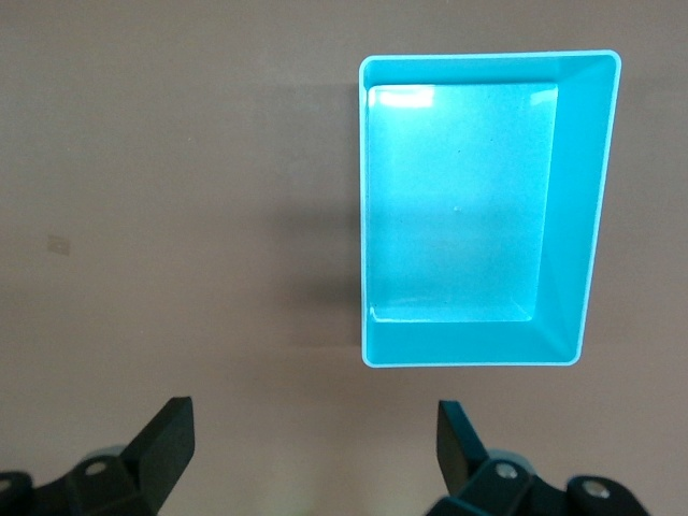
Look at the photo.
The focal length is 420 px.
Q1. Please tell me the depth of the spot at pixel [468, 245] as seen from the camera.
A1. Around 53 cm.

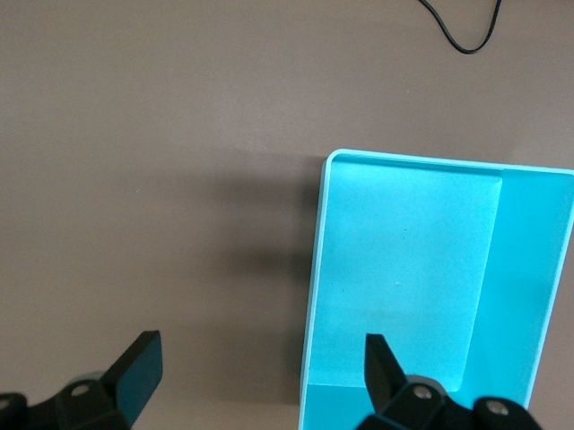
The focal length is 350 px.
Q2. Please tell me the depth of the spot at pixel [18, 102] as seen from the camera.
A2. Around 39 cm.

